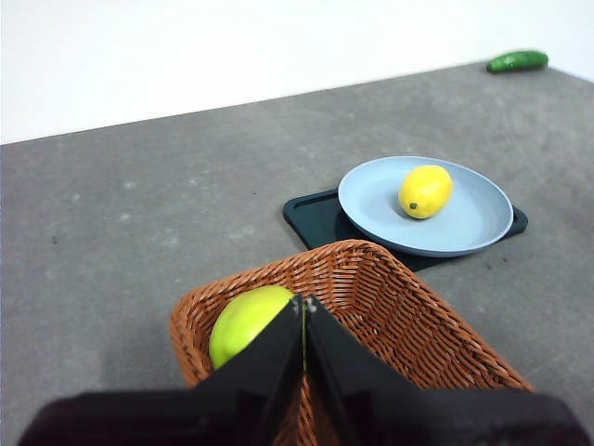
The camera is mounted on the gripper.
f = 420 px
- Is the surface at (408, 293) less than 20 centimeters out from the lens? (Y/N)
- N
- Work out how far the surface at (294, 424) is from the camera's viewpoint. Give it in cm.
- roughly 11.4 centimeters
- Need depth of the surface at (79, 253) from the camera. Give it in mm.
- roughly 464 millimeters
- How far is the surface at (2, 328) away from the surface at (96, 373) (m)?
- roughly 0.112 meters
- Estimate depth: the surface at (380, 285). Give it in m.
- roughly 0.371 meters
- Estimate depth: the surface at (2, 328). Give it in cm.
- roughly 38.4 centimeters
